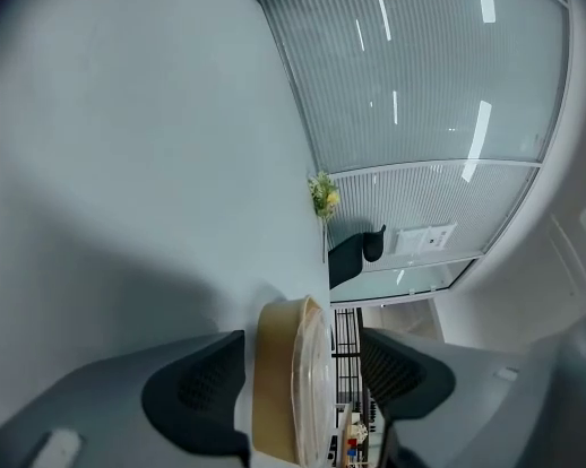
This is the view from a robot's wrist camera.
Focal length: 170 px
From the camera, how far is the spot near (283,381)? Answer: 0.11m
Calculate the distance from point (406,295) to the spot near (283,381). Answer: 2.66m
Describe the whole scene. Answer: A gripper with black fingers is around a brown container with a clear lid on a pale grey table, and the view is turned sideways. Flowers and a black chair are near the far edge of the table. Behind them are glass panels with ribbed blinds and a shelf with assorted items.
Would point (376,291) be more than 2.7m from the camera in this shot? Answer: nope
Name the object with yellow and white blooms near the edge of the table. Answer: It is a bunch of flowers.
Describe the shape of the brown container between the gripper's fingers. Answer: Round, like a shallow bowl
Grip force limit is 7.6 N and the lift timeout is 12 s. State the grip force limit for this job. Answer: 7.6 N
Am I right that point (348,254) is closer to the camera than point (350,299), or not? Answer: yep
